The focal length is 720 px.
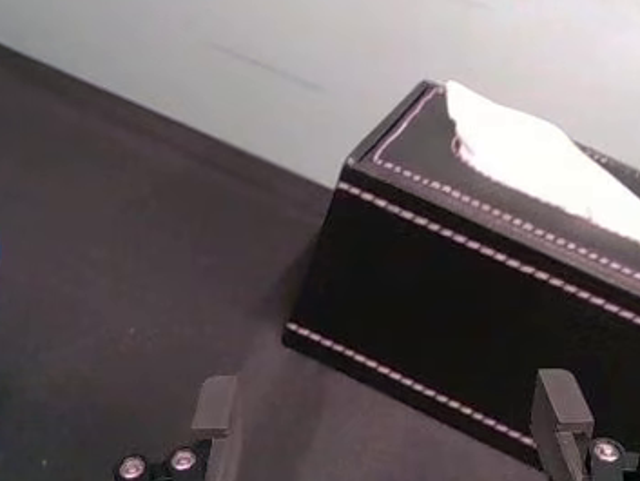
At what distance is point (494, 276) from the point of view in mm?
263

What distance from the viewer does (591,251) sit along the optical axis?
26.2 cm

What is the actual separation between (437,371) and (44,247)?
18.2 centimetres

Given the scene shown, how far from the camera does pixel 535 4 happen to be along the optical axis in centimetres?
58.9

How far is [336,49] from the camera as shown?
668 millimetres

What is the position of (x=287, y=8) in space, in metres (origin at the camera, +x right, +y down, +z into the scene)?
(-0.030, -0.219, 0.668)

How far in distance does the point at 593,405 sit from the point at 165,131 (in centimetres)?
29.2

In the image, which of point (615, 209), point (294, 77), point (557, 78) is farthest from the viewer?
point (294, 77)

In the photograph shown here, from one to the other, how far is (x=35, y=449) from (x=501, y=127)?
0.718 ft

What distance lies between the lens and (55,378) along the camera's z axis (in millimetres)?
267

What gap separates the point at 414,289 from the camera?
0.279 m

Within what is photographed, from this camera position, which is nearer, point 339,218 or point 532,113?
point 339,218

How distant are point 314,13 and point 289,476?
498 millimetres

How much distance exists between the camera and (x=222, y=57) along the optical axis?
0.713 m

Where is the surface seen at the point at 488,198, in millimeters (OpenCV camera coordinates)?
(65, -16, 274)

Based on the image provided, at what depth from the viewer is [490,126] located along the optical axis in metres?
0.304

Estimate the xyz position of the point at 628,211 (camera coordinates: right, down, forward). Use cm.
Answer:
(12.8, -1.2, 29.2)

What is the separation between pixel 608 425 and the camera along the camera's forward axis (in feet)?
0.897

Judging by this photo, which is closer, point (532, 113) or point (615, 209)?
point (615, 209)

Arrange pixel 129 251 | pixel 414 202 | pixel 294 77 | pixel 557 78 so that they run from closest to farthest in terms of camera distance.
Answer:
pixel 414 202
pixel 129 251
pixel 557 78
pixel 294 77

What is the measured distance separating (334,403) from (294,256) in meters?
0.098

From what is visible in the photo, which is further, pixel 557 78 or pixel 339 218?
pixel 557 78

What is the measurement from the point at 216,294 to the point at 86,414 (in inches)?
3.53
